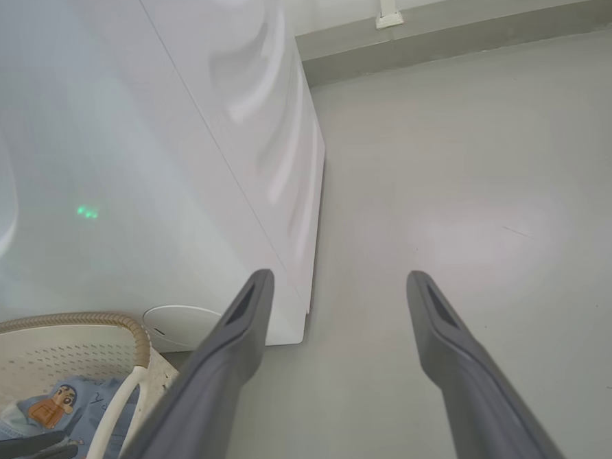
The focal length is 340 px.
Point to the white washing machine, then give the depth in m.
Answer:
[132,149], 0.238 m

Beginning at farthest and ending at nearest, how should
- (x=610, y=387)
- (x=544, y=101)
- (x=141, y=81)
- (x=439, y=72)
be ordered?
(x=439, y=72)
(x=544, y=101)
(x=610, y=387)
(x=141, y=81)

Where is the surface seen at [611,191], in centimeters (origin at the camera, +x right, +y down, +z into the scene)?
(50.7, -6.4, 52.1)

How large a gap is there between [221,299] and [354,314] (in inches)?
8.17

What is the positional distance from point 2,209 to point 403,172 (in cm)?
60.6

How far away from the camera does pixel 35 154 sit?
9.59 inches

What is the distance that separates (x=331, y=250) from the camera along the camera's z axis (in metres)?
0.585

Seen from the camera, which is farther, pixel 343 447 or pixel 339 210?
pixel 339 210

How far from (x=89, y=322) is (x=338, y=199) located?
17.76 inches

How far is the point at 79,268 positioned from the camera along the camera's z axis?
33.7 cm

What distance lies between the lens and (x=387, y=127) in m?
0.814

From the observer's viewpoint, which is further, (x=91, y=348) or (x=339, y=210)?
(x=339, y=210)

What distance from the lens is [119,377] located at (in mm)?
459

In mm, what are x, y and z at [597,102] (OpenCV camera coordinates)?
(628, -277, 690)

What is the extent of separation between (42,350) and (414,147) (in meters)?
0.730

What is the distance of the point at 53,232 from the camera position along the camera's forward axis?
30.1 centimetres

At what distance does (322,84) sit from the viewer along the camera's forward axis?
1.025m

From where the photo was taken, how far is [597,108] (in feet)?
2.221
